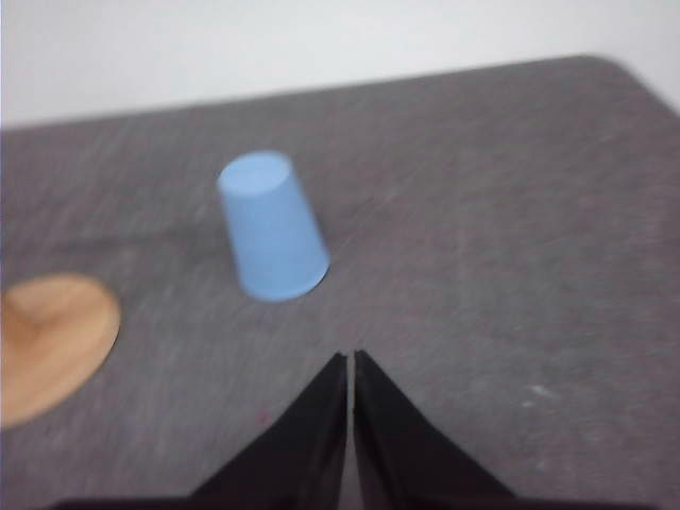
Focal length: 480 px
Let me know how far beyond pixel (594,379) pixel (65,307) sits along the viewing direction. I need it in inches. Number only.
=> 3.3
Looking at this photo, what's the depth of pixel (141,480)? I need it in inches. Number only.
=> 12.5
pixel (33,71) or pixel (332,189) nearer to camera
=> pixel (332,189)
